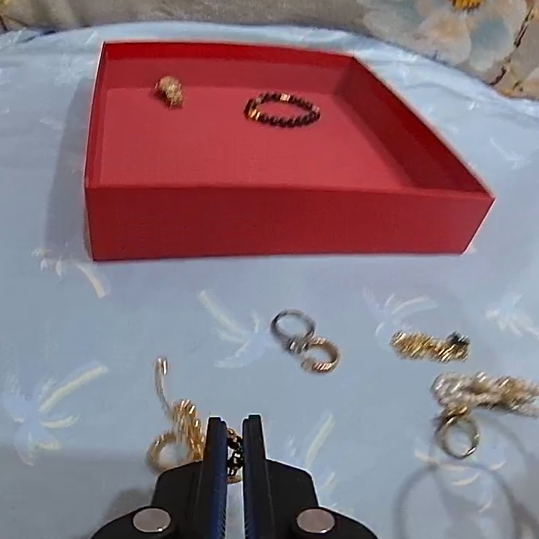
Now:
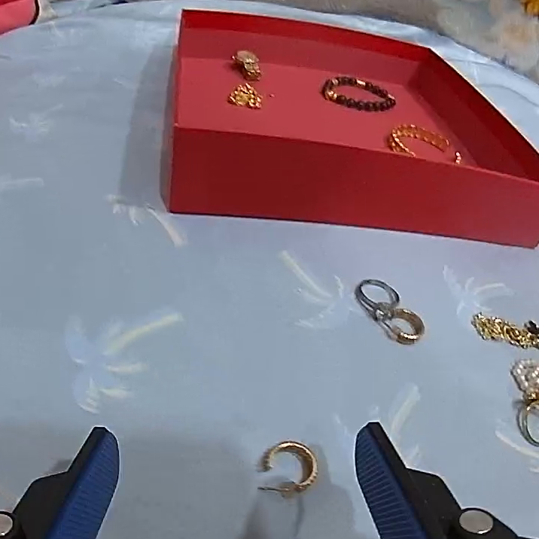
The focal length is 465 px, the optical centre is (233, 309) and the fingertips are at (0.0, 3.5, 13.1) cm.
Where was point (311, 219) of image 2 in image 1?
[230, 254]
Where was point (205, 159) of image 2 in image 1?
[121, 212]
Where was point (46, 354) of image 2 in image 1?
out of view
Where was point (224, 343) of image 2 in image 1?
[146, 390]
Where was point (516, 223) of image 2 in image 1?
[440, 233]
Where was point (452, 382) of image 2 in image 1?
[370, 405]
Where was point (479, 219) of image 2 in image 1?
[400, 234]
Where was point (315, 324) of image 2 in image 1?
[231, 364]
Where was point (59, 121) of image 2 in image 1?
out of view
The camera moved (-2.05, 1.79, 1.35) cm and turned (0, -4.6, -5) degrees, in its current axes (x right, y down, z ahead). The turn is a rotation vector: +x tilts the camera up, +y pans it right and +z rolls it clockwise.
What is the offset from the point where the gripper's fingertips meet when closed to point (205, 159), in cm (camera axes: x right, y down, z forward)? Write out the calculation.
Same point in image 1: (121, 212)
Lens distortion: small
Without the rotation = (121, 212) rotated by (0, 4.6, 5) degrees = (168, 206)
Shift in y = 206 − 159 = 47 px
Pixels from centre = 206 − 309 = -103 px
Depth = (focal length × move down − pixels from centre × move ahead) ÷ shift = (465 × 1.79 − (-103) × 1.35) ÷ 47 = (832.35 − (-139.05)) ÷ 47 = 971.4 ÷ 47 = 20.7 cm
Right of the camera ≈ -1.3 cm
Down from the camera ≈ -7.0 cm
Offset = (right, down, depth) − fingertips = (-1.3, -7.0, 20.7) − (0.0, 3.5, 13.1) = (-1.3, -10.5, 7.6) cm
Between the fingers? no
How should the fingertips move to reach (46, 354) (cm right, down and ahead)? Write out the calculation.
Same point in image 1: out of view, so can't triangulate
Depth ≈ 16.1 cm
Right of the camera ≈ -6.9 cm
Down from the camera ≈ 1.7 cm
Offset = (right, down, depth) − fingertips = (-6.9, 1.7, 16.1) − (0.0, 3.5, 13.1) = (-6.9, -1.8, 3.0) cm
Between the fingers? no
